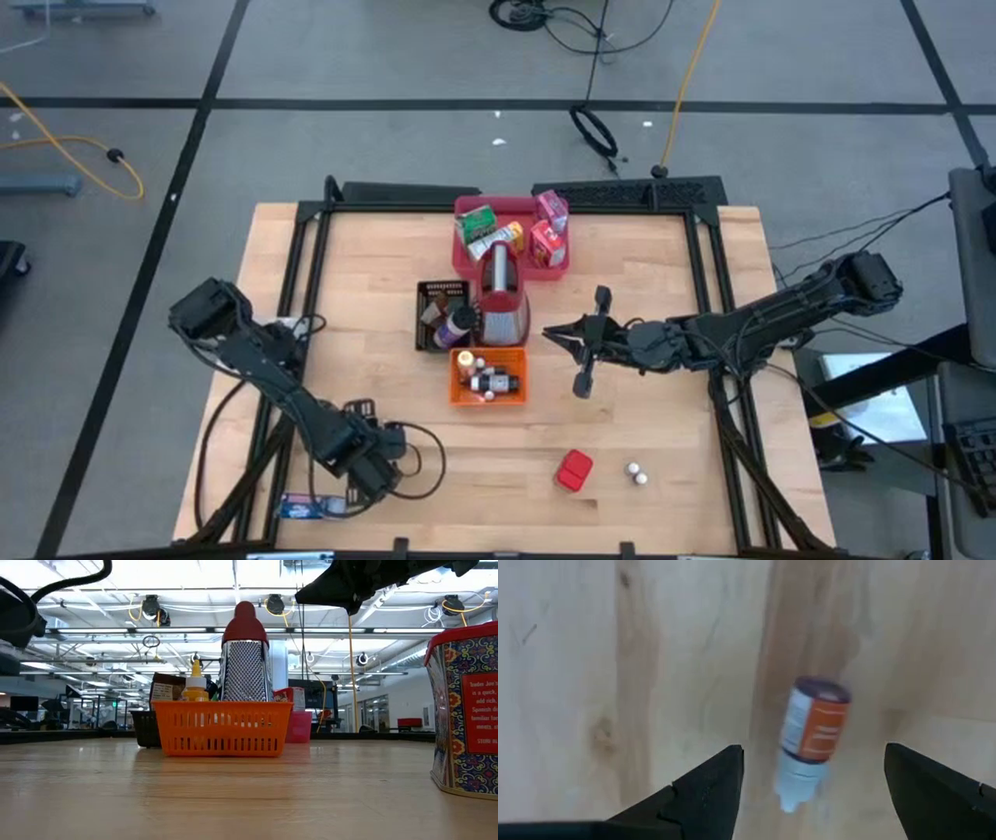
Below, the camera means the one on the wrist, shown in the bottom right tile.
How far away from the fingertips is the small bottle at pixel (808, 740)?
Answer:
1.4 centimetres
